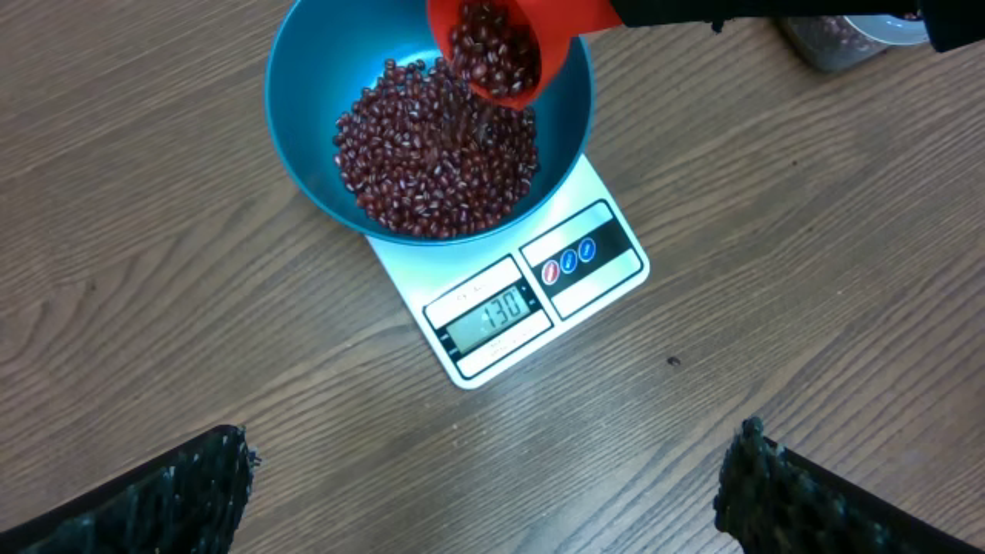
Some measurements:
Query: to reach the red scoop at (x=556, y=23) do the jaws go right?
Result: Yes.
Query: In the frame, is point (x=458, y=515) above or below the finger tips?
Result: Below.
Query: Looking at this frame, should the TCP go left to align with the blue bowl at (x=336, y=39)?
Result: Yes.
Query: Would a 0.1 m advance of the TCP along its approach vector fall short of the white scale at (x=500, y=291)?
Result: Yes.
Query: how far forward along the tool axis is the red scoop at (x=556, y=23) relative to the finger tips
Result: 0.136 m.
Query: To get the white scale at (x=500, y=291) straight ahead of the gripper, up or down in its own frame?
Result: Down.
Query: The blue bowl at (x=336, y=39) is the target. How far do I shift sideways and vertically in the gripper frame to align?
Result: 0.092 m left / 0.070 m up.
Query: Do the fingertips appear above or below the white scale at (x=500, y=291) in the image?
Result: Below.
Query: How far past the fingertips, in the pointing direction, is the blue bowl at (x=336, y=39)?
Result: 0.248 m.
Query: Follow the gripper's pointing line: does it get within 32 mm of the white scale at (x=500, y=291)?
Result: No.
